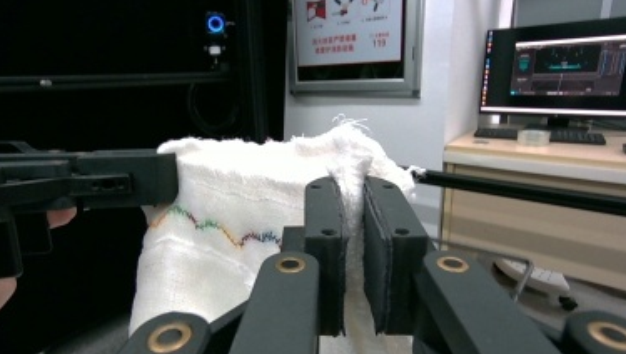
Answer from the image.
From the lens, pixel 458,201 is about one hundred forty-two centimetres away.
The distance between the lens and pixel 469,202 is one hundred thirty-nine centimetres.
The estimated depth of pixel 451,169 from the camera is one hundred thirty-seven centimetres.
